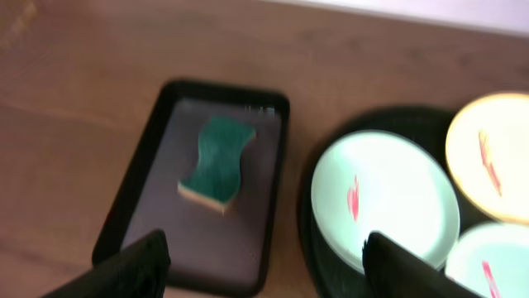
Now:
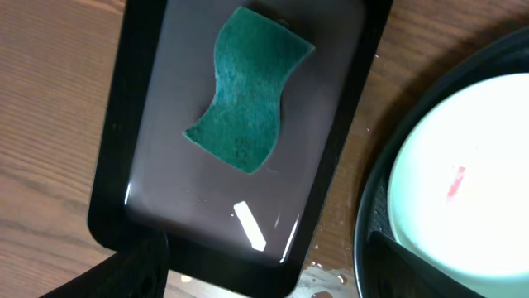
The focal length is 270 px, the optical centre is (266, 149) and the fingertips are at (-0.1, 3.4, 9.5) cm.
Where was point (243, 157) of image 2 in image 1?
[219, 193]
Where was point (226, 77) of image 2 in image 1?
[206, 150]
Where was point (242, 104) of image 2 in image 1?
[217, 163]
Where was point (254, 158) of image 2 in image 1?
[226, 193]
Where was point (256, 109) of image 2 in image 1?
[225, 165]
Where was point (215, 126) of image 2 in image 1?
[200, 177]
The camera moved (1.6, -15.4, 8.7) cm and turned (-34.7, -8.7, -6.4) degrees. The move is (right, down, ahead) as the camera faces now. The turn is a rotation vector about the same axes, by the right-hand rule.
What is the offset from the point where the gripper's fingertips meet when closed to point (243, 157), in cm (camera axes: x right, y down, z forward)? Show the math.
Same point in image 1: (219, 193)
Lens distortion: small
Corrected for the turn = (219, 193) rotated by (34.7, 8.7, 6.4) degrees = (264, 17)
Shift in y = 17 − 157 = -140 px
Pixels from centre = 17 − 149 = -132 px
Depth = (focal length × move down − pixels from centre × move ahead) / shift = (270 × (-15.4) − (-132) × 8.7) / (-140) = (-4158 − (-1148.4)) / (-140) = -3009.6 / (-140) = 21.5 cm
Right of the camera = (x − centre x) × depth / focal length = (243 − 266) × 21.5 / 270 = -1.8 cm
Down from the camera = (y − centre y) × depth / focal length = (157 − 149) × 21.5 / 270 = 0.6 cm
From the fingertips = (right, down, depth) − fingertips = (-1.8, 0.6, 21.5) − (-0.1, 3.4, 9.5) = (-1.7, -2.8, 12.0) cm
Is that point where the fingertips would close? no
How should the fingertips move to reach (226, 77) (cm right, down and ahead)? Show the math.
Same point in image 1: (206, 150)
Lens distortion: small
Corrected for the turn = (206, 150) rotated by (34.7, 8.7, 6.4) degrees = (252, -40)
Shift in y = -40 − 77 = -117 px
Pixels from centre = -40 − 149 = -189 px
Depth = (focal length × move down − pixels from centre × move ahead) / shift = (270 × (-15.4) − (-189) × 8.7) / (-117) = (-4158 − (-1644.3)) / (-117) = -2513.7 / (-117) = 21.5 cm
Right of the camera = (x − centre x) × depth / focal length = (226 − 266) × 21.5 / 270 = -3.2 cm
Down from the camera = (y − centre y) × depth / focal length = (77 − 149) × 21.5 / 270 = -5.7 cm
From the fingertips = (right, down, depth) − fingertips = (-3.2, -5.7, 21.5) − (-0.1, 3.4, 9.5) = (-3.1, -9.1, 12.0) cm
Is that point where the fingertips would close? no
